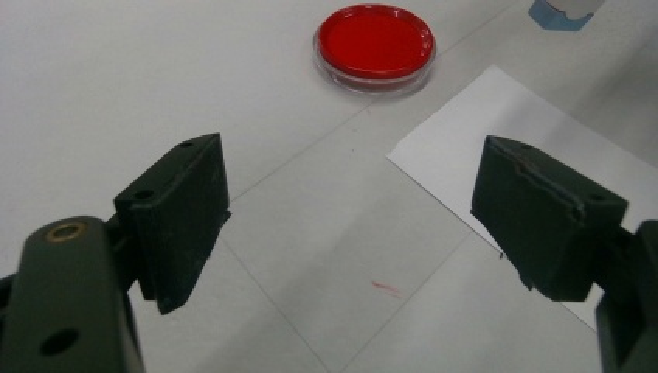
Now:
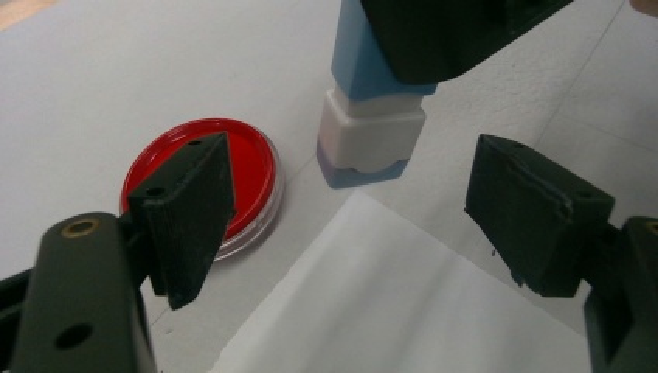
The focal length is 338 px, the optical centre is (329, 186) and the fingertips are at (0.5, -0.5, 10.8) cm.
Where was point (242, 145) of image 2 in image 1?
[404, 24]
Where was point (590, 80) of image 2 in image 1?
out of view
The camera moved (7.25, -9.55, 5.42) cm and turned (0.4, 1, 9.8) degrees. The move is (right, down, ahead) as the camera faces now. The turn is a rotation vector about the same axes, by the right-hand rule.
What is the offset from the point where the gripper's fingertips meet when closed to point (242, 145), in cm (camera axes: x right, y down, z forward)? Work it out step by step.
Match in image 1: (404, 24)
Lens distortion: small
Without the rotation = (404, 24) rotated by (-0.4, -1, -9.8) degrees = (369, 18)
Shift in x = 369 - 242 = 127 px
Pixels from centre = 369 - 329 = 40 px
Depth = (focal length * move right - pixels from centre * move ahead) / shift = (338 * 7.25 - 40 * 5.42) / 127 = (2450.5 - 216.8) / 127 = 2233.7 / 127 = 17.6 cm
Right of the camera = (x - centre x) * depth / focal length = (242 - 329) * 17.6 / 338 = -4.5 cm
Down from the camera = (y - centre y) * depth / focal length = (145 - 186) * 17.6 / 338 = -2.1 cm
Offset = (right, down, depth) - fingertips = (-4.5, -2.1, 17.6) - (0.5, -0.5, 10.8) = (-5.0, -1.6, 6.8) cm
Between the fingers? no
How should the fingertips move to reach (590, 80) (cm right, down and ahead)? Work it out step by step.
Match in image 1: out of view, so can't triangulate
Depth: about 20.1 cm
Right of the camera: about 15.7 cm
Down from the camera: about -6.4 cm
Offset = (right, down, depth) - fingertips = (15.7, -6.4, 20.1) - (0.5, -0.5, 10.8) = (15.2, -5.9, 9.3) cm
Between the fingers? no
